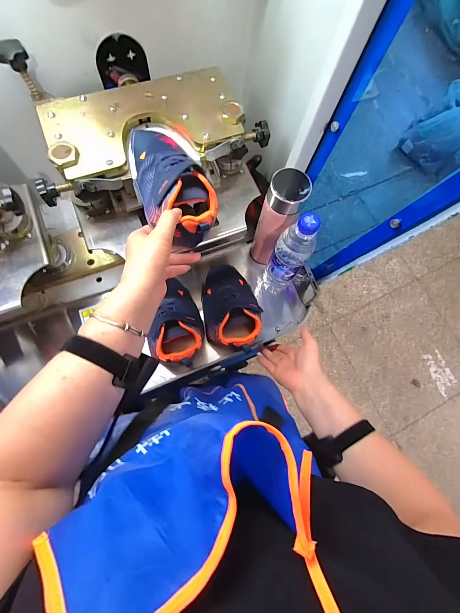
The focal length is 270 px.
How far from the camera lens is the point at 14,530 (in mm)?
203

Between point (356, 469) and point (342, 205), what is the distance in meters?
1.661

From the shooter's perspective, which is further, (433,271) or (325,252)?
(433,271)

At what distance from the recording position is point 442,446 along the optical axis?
133.7 cm

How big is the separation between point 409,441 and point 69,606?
158.8 cm

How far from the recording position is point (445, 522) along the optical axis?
0.314 meters

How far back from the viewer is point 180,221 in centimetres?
35.2

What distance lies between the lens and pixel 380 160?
189.1cm

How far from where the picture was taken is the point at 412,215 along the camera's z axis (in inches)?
12.15

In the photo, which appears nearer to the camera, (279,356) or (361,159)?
(279,356)

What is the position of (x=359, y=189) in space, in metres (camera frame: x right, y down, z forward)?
(0.853, -0.768, 1.802)

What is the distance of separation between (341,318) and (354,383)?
33.4 cm

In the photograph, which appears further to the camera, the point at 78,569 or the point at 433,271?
the point at 433,271

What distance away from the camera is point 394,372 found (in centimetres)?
142.2

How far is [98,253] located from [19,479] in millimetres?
443

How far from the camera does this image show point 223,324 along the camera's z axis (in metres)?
0.512

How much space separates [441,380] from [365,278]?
25.51 inches

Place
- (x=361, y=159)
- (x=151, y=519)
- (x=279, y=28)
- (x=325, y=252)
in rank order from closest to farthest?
(x=151, y=519), (x=279, y=28), (x=325, y=252), (x=361, y=159)

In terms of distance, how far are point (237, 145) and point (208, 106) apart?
86 millimetres

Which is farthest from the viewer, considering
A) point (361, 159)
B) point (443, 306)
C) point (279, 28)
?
point (361, 159)

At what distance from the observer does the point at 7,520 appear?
205mm

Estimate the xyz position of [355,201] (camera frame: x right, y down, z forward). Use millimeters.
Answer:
(782, -657, 1715)

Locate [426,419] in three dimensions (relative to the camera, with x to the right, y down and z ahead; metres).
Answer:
(0.969, 0.560, 1.358)
